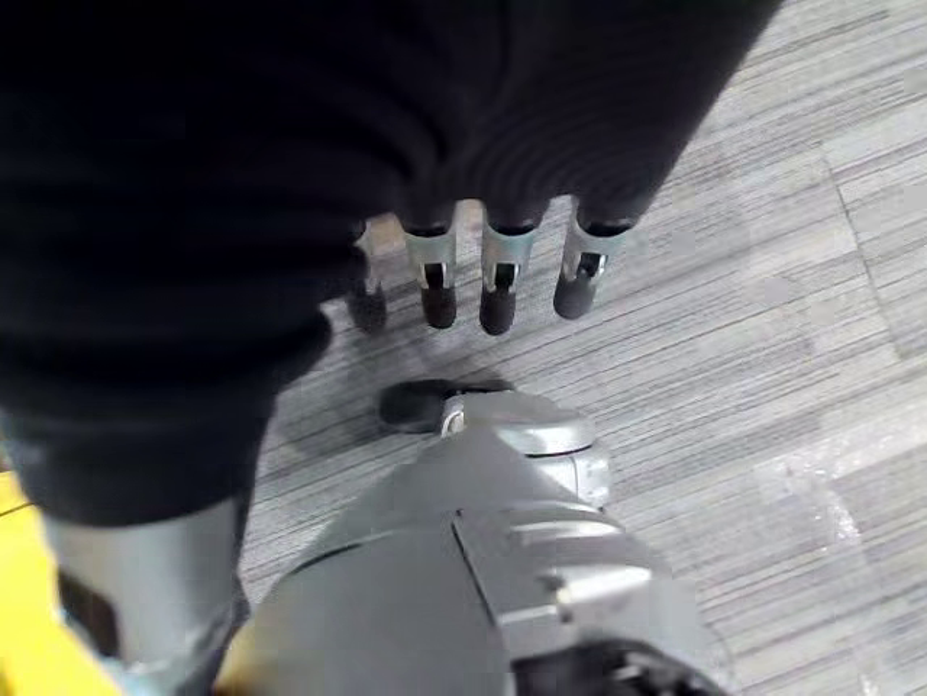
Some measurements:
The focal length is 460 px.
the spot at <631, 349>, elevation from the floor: 0.000 m.
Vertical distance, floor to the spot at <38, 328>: 0.516 m.
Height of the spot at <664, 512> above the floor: 0.000 m.
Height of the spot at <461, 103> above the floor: 0.528 m.
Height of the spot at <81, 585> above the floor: 0.483 m.
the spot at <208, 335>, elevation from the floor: 0.505 m.
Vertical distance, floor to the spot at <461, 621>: 0.475 m.
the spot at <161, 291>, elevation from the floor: 0.513 m.
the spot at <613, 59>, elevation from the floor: 0.531 m.
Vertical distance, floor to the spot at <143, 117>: 0.525 m.
